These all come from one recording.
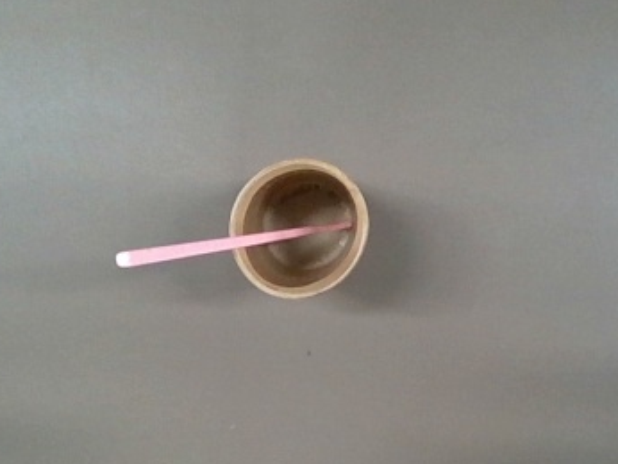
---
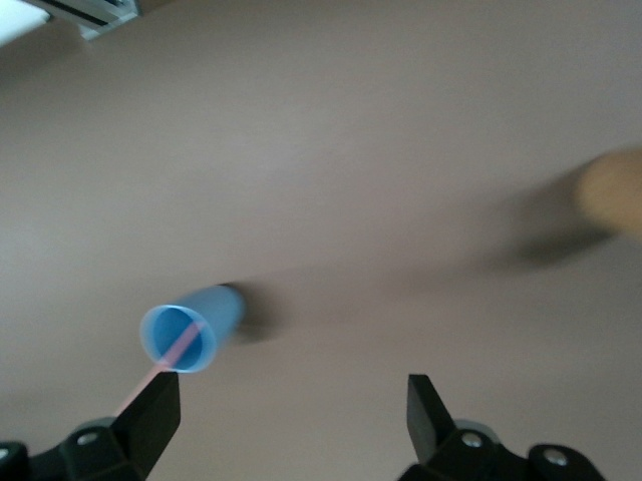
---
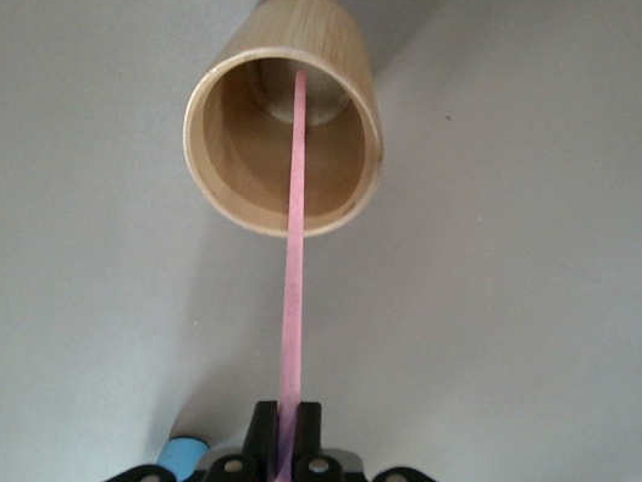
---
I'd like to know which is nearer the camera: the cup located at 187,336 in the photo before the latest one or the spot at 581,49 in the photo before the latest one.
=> the spot at 581,49 in the photo before the latest one
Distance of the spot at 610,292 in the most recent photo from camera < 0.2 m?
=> no
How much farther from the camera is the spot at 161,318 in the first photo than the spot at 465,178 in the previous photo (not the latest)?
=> 0.128 m
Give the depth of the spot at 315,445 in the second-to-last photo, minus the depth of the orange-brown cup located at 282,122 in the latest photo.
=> 0.228 m
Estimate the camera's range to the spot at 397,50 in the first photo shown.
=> about 0.531 m
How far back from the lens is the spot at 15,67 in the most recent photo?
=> about 0.304 m
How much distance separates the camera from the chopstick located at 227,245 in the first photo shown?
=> about 0.401 m
